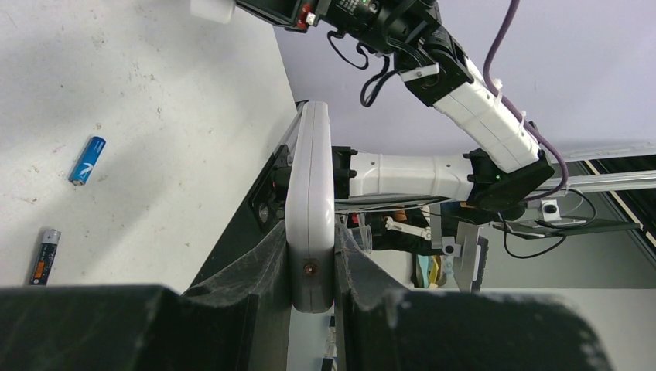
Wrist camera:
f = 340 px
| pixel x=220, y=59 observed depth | 47.6 cm. |
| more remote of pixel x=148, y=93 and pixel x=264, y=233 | Pixel x=264, y=233. |
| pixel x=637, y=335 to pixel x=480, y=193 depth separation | 172.9 cm. |
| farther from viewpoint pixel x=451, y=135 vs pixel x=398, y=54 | Pixel x=451, y=135. |
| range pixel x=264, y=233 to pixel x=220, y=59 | 27.7 cm. |
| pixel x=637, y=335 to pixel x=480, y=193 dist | 272.8 cm. |
